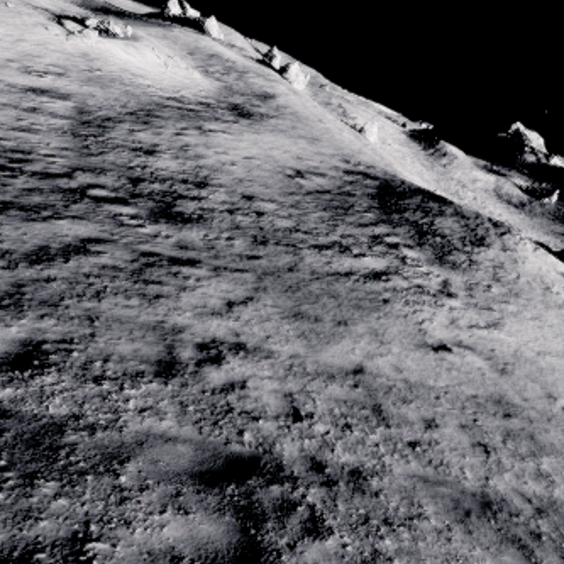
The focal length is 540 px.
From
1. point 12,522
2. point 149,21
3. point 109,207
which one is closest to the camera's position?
point 12,522

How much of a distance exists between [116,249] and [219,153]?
17279 millimetres

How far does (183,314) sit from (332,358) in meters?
3.33

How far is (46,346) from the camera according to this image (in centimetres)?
725

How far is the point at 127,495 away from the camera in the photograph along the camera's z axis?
4751mm

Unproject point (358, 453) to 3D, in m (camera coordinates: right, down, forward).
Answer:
(1.14, 2.60, 8.05)

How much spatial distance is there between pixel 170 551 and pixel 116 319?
18.2 feet

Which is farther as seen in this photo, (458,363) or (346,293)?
(346,293)

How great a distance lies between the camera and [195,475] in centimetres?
568

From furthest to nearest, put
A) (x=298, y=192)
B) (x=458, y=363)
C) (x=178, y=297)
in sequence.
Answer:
(x=298, y=192)
(x=458, y=363)
(x=178, y=297)

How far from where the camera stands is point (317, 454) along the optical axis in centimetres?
748

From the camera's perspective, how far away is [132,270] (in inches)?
471

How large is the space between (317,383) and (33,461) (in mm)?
6089

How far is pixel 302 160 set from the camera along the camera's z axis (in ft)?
114

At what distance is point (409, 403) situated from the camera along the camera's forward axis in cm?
1090

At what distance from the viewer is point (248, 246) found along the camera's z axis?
17.9m

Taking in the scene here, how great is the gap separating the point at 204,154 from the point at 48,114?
24.3 ft

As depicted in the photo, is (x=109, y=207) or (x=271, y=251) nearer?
(x=109, y=207)

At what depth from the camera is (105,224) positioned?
47.9ft

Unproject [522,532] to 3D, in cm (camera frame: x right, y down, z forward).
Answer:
(338, 356, 761)

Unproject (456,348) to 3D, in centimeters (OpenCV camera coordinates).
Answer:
(489, 196, 1585)

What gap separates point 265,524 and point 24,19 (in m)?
39.4

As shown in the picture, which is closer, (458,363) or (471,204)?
(458,363)
